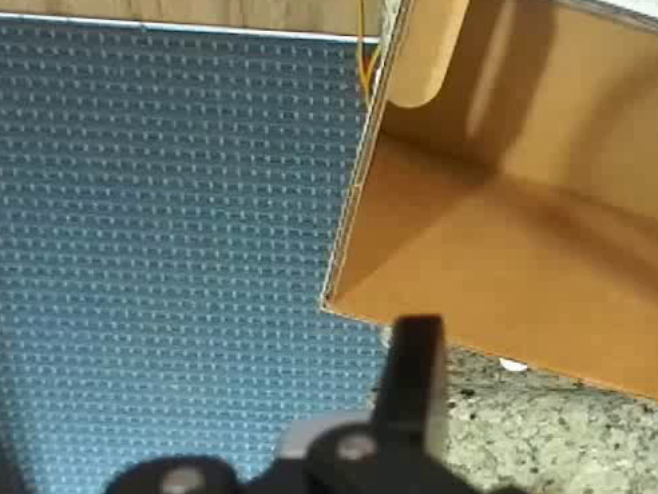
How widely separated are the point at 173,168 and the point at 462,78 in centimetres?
109.5

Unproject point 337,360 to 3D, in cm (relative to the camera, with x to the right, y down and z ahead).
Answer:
(2.1, 21.7, 190.5)

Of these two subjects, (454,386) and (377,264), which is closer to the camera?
(377,264)

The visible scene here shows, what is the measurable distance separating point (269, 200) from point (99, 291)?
1.240 ft

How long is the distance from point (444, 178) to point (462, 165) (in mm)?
33

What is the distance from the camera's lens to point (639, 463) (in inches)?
28.97

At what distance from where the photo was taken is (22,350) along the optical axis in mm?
1999

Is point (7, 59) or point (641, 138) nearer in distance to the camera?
point (641, 138)

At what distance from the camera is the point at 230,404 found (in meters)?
1.99

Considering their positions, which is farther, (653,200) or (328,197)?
(328,197)

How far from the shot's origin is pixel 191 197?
1782 millimetres

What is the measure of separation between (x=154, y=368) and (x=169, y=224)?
320 mm

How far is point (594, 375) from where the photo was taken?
0.54 meters

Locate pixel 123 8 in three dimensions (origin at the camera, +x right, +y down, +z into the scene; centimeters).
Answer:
(-31.2, -37.5, 165.4)

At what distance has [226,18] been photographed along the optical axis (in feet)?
5.36

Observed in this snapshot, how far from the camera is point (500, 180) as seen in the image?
2.431ft

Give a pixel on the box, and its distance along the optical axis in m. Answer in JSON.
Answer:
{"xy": [609, 308], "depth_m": 0.609}

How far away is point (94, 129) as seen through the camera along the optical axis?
1.75m
